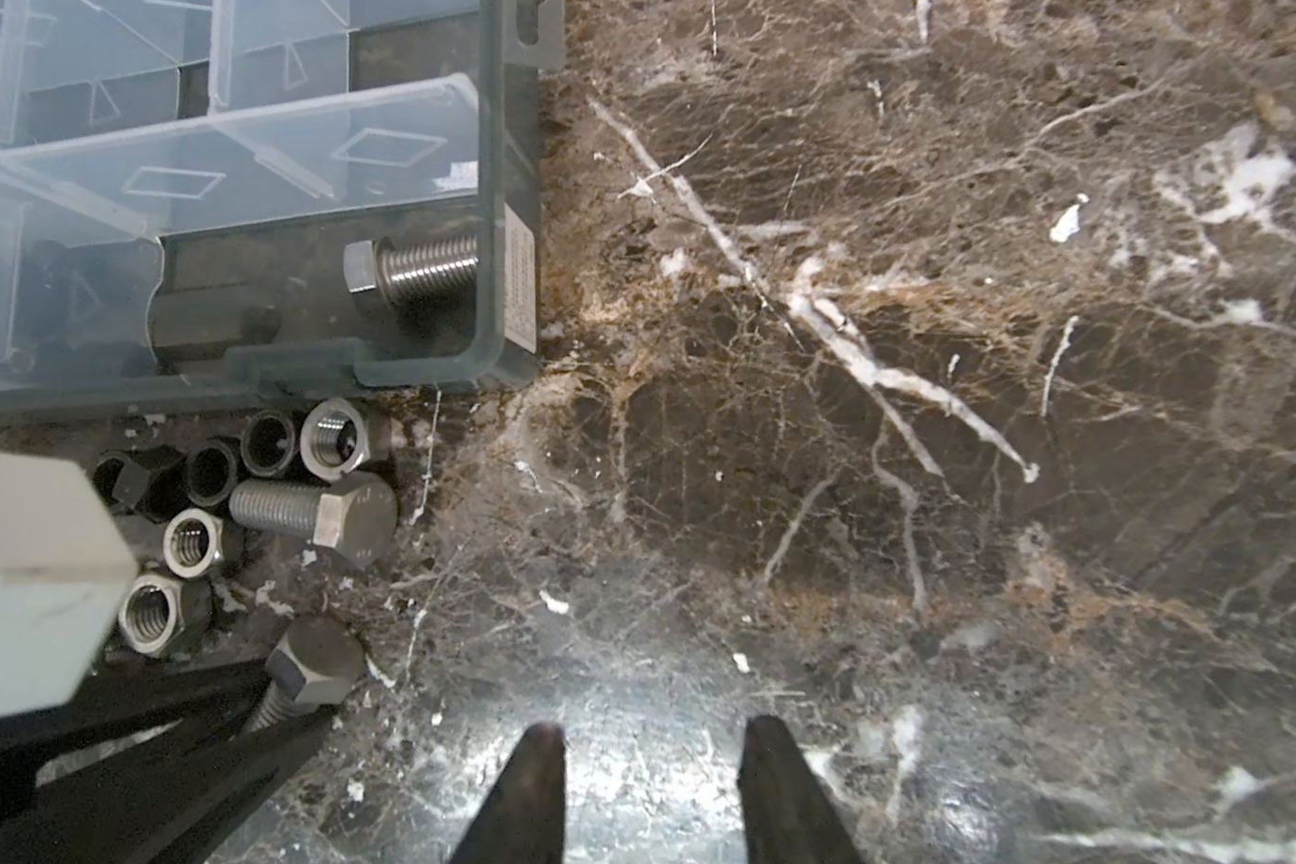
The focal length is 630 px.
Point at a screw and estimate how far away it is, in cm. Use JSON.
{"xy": [340, 518], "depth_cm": 18.1}
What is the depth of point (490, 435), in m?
0.202
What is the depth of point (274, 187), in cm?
20.1
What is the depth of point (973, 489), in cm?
17.4
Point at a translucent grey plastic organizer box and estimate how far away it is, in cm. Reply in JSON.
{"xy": [127, 68], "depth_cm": 21.9}
